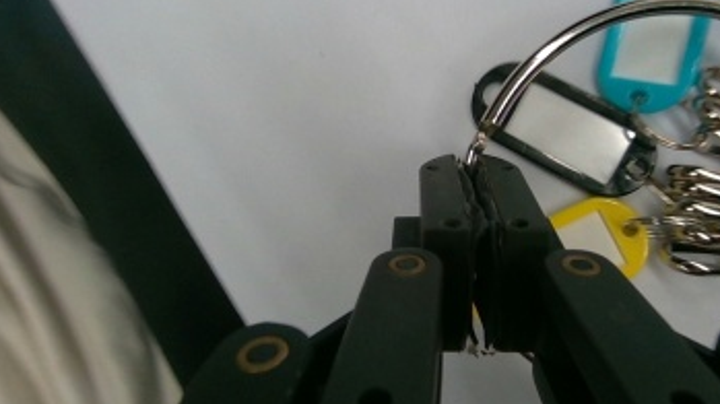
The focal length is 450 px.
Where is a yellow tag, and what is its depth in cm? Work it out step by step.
Pixel: (599, 229)
Edge pixels: (562, 208), (649, 251)
Apparent size = sqrt((649 - 562)^2 + (251 - 208)^2) = 97 px
Physical size: about 2.2 cm
Distance from the camera = focal length * physical size / apparent size = 450 * 2.2 / 97 = 10.2 cm
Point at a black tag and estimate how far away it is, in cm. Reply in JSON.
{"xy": [570, 132], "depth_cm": 11.1}
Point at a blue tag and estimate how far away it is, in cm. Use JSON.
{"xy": [650, 50], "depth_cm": 10.9}
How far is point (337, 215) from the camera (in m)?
0.128
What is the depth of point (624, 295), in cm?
6.4
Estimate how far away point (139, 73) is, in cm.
14.3
